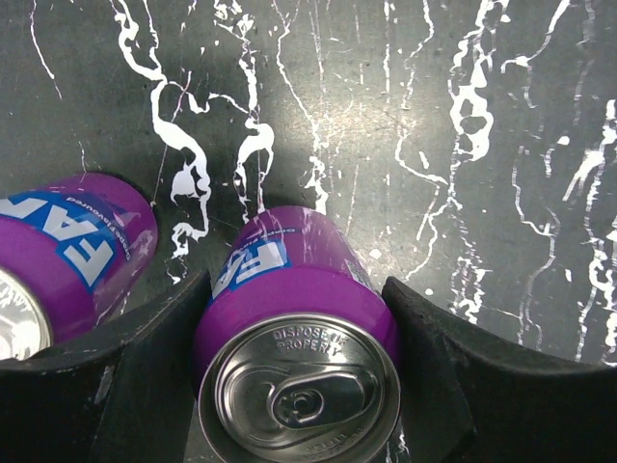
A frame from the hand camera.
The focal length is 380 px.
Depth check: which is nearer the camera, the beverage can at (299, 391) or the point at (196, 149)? beverage can at (299, 391)
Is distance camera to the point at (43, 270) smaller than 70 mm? No
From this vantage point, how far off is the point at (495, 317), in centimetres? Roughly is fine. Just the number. 27
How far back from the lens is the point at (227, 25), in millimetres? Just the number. 193
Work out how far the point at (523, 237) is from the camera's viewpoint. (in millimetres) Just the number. 249
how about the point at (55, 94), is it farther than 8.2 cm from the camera Yes
